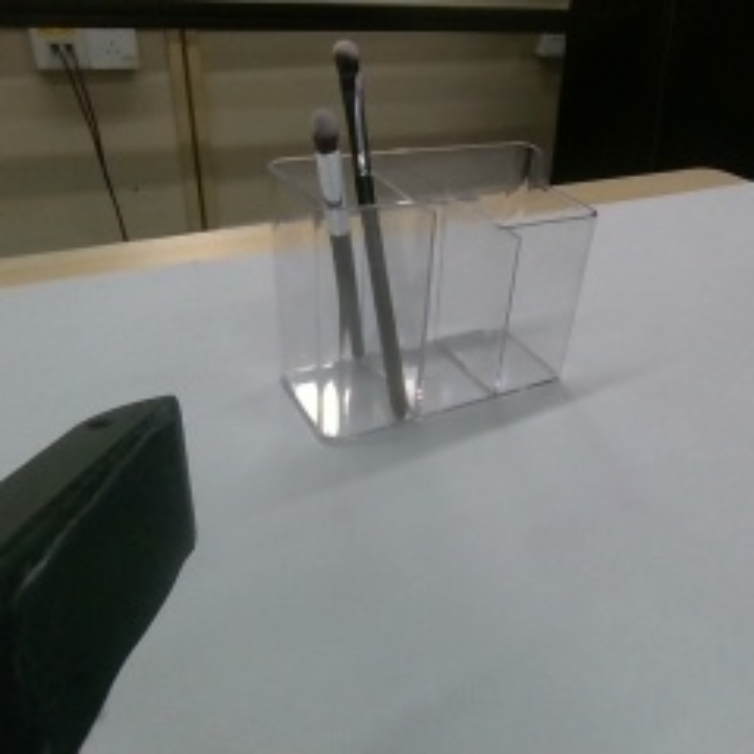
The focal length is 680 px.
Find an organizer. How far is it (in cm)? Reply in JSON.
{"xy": [482, 234], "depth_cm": 26.4}
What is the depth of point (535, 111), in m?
1.91
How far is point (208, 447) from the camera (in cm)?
27.5
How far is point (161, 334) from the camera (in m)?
0.34
